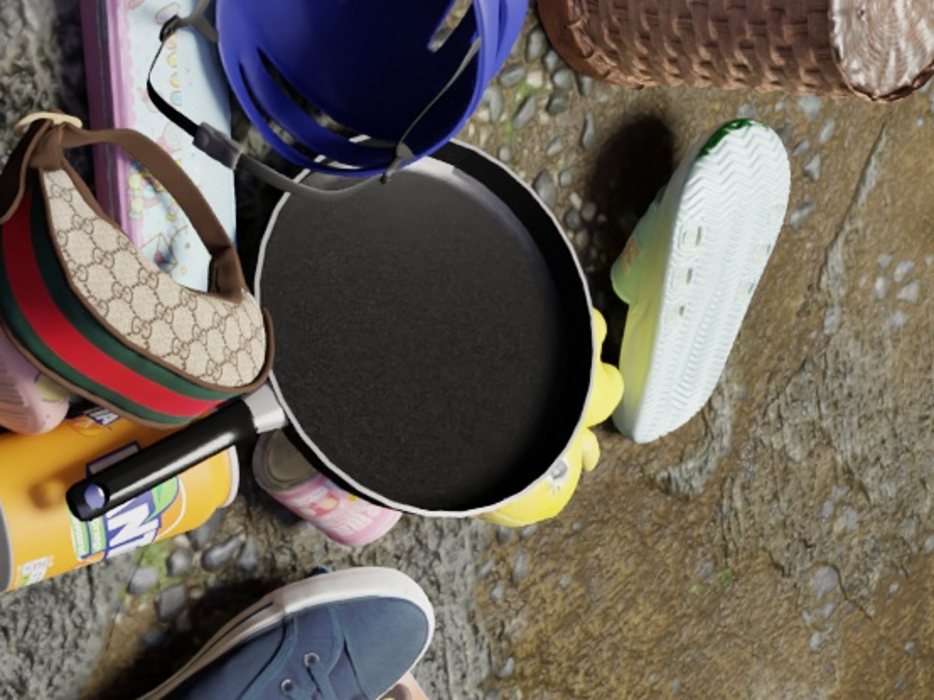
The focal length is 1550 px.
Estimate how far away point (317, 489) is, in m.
0.90
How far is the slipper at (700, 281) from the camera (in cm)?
106.2
